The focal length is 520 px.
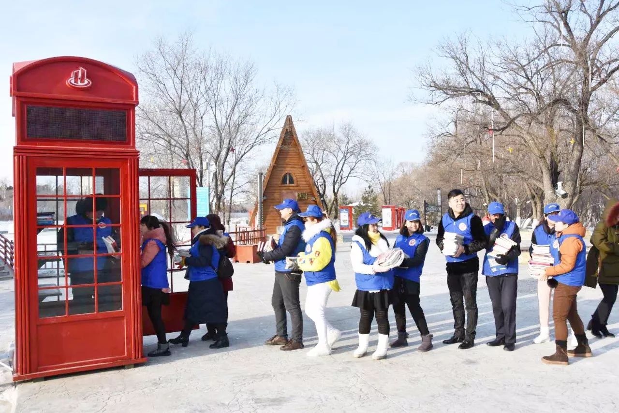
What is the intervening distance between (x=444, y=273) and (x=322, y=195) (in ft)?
117

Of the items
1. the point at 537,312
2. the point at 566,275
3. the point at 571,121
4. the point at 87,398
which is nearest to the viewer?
the point at 87,398

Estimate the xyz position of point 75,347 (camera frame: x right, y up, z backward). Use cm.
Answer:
(-233, -140, -518)

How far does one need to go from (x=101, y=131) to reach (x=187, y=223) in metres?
2.24

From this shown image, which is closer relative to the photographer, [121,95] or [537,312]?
[121,95]

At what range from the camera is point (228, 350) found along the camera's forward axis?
245 inches

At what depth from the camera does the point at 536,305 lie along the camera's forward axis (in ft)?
28.6

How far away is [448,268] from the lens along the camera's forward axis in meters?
6.16

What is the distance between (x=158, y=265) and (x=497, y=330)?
4030 mm

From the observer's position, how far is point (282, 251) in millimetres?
6012

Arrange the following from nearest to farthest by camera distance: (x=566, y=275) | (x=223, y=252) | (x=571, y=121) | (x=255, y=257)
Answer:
(x=566, y=275), (x=223, y=252), (x=255, y=257), (x=571, y=121)

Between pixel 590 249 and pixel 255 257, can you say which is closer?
pixel 590 249

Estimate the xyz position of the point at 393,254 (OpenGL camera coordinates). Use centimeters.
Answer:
(88, -50, -545)

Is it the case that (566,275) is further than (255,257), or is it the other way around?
(255,257)

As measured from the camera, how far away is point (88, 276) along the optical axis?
525 cm

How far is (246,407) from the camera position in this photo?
4359 mm

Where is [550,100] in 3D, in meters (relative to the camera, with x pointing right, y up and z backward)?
(8.10, 3.55, -17.48)

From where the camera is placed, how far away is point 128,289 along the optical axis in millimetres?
5363

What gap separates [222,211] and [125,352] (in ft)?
65.6

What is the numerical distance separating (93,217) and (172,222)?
1714 mm

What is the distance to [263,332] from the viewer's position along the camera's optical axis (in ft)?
23.4

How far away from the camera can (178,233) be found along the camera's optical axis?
26.7 ft

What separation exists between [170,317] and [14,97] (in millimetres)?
3153
